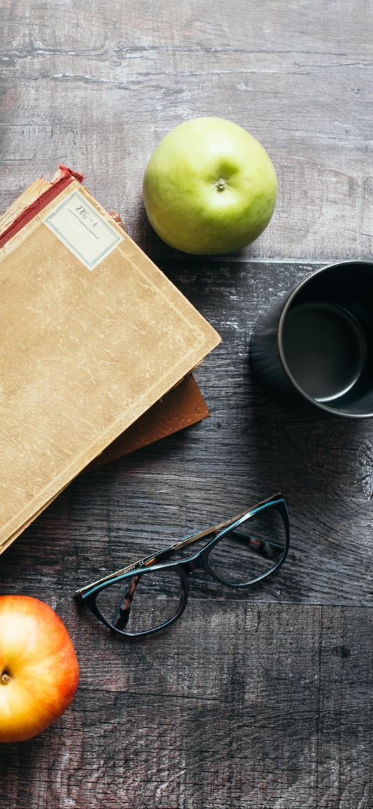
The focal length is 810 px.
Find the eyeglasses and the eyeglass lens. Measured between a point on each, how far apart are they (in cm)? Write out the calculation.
Eyeglasses: pixel (169, 582), depth ≈ 51.9 cm
Eyeglass lens: pixel (142, 601), depth ≈ 51.8 cm
Gap in the image plane ≈ 2.1 cm
Depth gap = 51.9 - 51.8 = 0.1 cm
Distance = sqrt(gap in the image plane^2 + depth gap^2) = sqrt(2.1^2 + 0.1^2) = 2.1 cm
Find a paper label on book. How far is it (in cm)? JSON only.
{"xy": [83, 230], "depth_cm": 47.0}
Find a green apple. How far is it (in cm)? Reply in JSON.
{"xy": [210, 187], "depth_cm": 45.9}
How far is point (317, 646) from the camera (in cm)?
52.2
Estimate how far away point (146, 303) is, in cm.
47.5
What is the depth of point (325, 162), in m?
0.529
